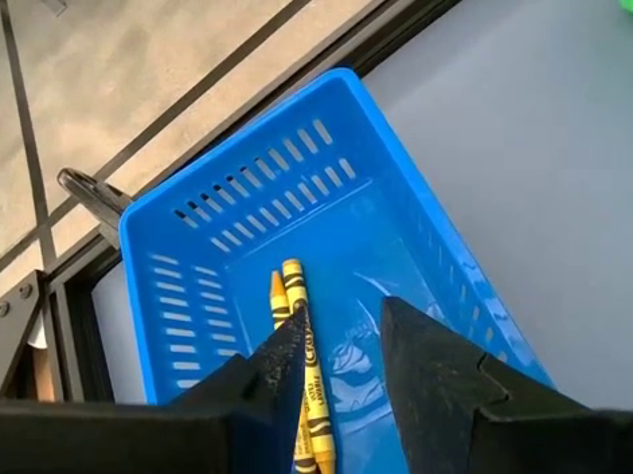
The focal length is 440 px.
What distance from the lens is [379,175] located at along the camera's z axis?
7.42 inches

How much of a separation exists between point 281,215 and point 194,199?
0.043 m

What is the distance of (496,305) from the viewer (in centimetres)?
11.3

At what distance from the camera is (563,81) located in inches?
7.38

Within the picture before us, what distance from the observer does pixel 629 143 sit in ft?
0.554

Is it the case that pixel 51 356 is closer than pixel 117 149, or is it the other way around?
pixel 51 356

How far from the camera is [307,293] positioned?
0.198 m

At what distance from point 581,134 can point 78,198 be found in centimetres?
24.6

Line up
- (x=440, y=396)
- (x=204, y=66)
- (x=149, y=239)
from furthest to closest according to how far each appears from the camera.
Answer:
1. (x=204, y=66)
2. (x=149, y=239)
3. (x=440, y=396)

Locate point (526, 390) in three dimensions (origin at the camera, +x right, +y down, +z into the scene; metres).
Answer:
(0.030, 0.022, 0.062)

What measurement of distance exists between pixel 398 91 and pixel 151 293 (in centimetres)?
15.1

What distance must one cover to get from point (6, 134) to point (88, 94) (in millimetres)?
561

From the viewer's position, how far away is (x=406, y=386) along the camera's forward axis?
8.4 centimetres

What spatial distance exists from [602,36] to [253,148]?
0.153m

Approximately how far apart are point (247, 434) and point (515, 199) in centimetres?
16.3

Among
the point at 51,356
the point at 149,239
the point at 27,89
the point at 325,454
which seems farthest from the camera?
the point at 27,89

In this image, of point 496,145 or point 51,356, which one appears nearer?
point 496,145

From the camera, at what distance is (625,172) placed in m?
0.166

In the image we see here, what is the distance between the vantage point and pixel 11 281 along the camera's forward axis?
1.595 meters

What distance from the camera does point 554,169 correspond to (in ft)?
0.580

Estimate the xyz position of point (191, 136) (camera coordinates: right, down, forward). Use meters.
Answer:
(-0.424, -0.341, 1.455)

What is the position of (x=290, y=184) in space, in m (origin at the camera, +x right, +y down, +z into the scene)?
(-0.012, -0.023, 0.194)

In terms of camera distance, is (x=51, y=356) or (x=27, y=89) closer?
(x=51, y=356)
